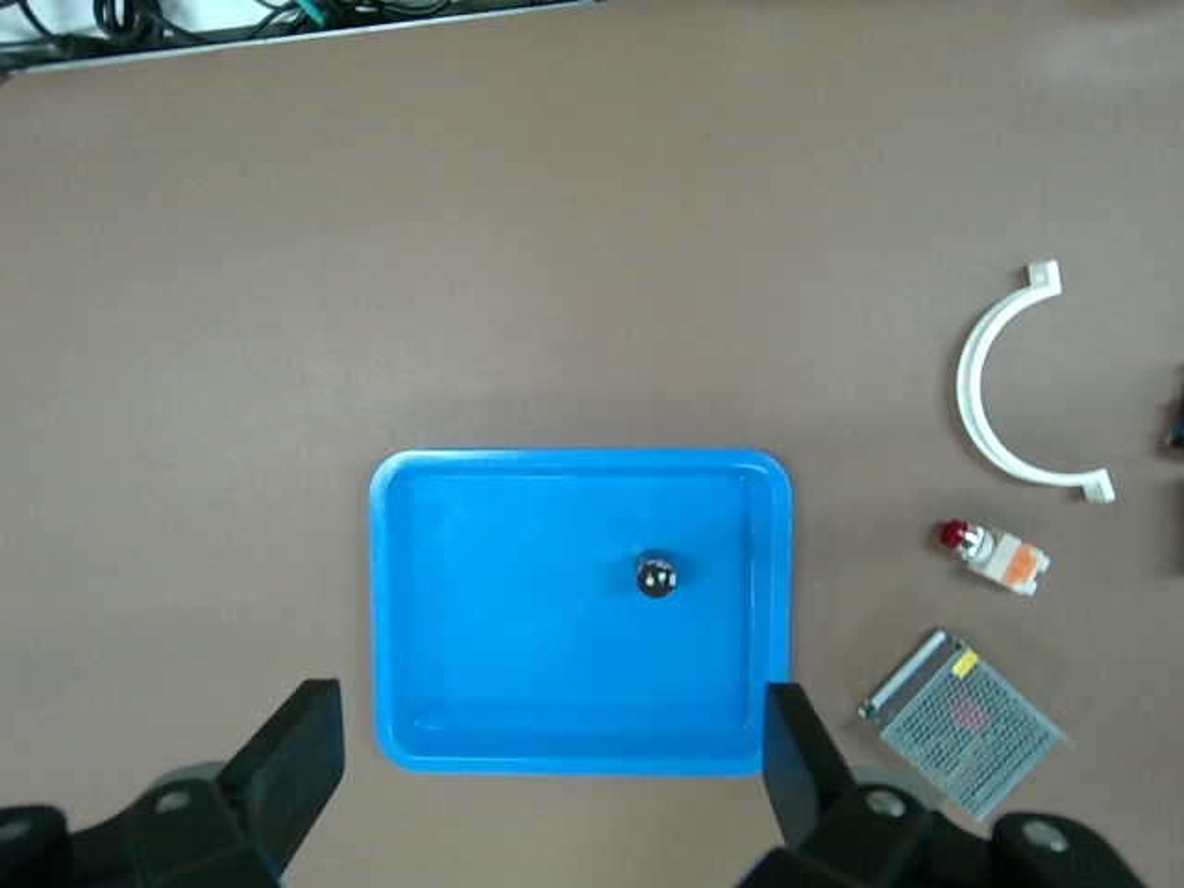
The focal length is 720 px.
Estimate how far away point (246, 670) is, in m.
0.603
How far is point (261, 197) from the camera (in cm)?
58.4
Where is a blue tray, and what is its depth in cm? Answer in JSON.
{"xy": [428, 502], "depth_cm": 59.3}
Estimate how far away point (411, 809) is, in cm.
60.8
